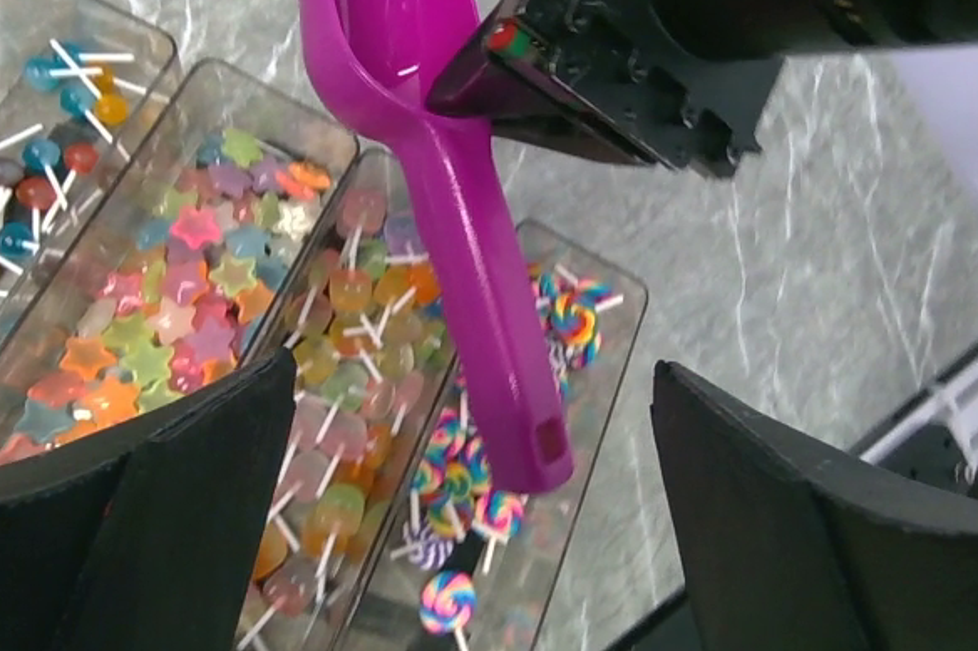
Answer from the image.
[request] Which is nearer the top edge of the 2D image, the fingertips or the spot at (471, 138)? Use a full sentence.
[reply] The spot at (471, 138) is nearer the top of the 2D image than the fingertips.
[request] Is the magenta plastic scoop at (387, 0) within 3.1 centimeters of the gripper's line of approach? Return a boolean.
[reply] false
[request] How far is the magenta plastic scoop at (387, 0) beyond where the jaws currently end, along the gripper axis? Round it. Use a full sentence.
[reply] In the gripper's forward direction, the gap from the tips to the magenta plastic scoop at (387, 0) measures 11 centimeters.
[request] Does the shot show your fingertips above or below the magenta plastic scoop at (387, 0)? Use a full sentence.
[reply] In the shot, the fingertips are below the magenta plastic scoop at (387, 0).
